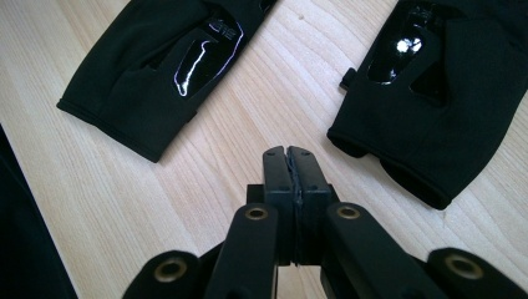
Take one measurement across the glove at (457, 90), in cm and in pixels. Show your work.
Real size ≈ 9.5 cm
Edge pixels: (377, 40), (509, 123)
Apparent size = √((509 − 377)² + (123 − 40)²) = 156 px
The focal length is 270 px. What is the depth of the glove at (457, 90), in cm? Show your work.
Distance = focal length × real size ÷ apparent size = 270 × 9.5 ÷ 156 = 16.4 cm
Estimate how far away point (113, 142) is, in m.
0.192
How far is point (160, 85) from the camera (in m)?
0.183
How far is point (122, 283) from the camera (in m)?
0.171
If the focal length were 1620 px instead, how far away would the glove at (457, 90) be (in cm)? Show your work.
Distance = focal length × real size ÷ apparent size = 1620 × 9.5 ÷ 156 = 98.7 cm
